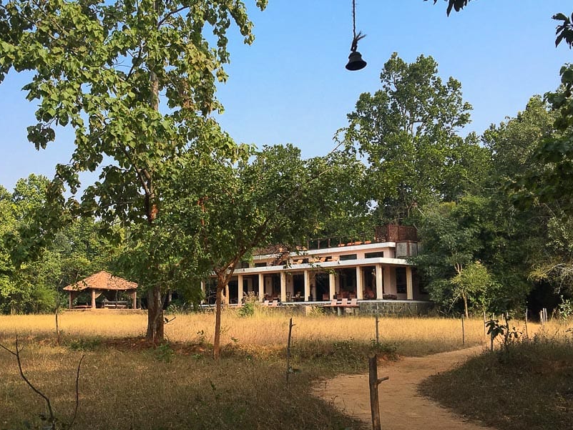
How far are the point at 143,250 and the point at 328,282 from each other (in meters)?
29.8

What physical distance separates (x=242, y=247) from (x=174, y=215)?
1936 mm

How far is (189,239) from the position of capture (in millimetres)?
12566

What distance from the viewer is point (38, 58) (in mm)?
11970

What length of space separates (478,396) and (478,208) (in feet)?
82.3

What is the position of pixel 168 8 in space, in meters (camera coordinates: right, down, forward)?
(-3.21, -5.61, 15.79)

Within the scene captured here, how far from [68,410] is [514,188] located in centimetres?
644

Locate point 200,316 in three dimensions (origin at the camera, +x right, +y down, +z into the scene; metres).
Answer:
(-4.18, 4.95, 28.35)

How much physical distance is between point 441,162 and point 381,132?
786 centimetres

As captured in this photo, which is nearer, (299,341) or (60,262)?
(299,341)

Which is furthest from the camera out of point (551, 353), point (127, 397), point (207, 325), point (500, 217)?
point (500, 217)

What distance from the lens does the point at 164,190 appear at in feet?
45.1

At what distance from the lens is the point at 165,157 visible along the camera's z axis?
15133 millimetres

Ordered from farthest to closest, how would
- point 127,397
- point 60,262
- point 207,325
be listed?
point 60,262
point 207,325
point 127,397

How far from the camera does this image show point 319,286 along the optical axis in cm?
4308

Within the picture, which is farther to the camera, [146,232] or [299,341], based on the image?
[299,341]

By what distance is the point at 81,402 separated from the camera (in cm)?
832

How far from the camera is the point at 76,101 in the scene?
1246cm

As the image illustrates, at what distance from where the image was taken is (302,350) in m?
14.5

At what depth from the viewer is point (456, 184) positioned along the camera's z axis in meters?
45.0

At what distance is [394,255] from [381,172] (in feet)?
78.7

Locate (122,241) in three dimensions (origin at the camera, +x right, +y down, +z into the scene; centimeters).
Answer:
(-465, 75, 1648)

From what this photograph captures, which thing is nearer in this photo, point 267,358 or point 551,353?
point 551,353
